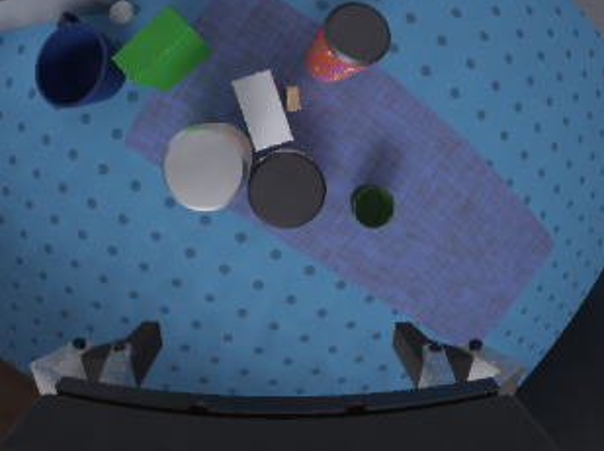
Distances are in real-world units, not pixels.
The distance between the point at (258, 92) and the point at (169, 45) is 10.1 cm.
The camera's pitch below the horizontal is 71 degrees.
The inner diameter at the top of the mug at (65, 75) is 8.2 cm.
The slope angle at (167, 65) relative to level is 89 degrees.
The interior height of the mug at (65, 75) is 7.1 cm.
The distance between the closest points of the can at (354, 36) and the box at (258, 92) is 4.2 cm.
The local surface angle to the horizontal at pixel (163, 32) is 0 degrees.
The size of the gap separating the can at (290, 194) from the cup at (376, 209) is 3.2 cm.
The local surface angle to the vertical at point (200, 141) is 89 degrees.
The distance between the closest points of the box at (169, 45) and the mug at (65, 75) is 2.3 cm.
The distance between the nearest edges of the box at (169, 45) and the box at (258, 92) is 4.7 cm.
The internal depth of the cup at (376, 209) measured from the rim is 2.8 cm.
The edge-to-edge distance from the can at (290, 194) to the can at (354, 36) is 8.4 cm.
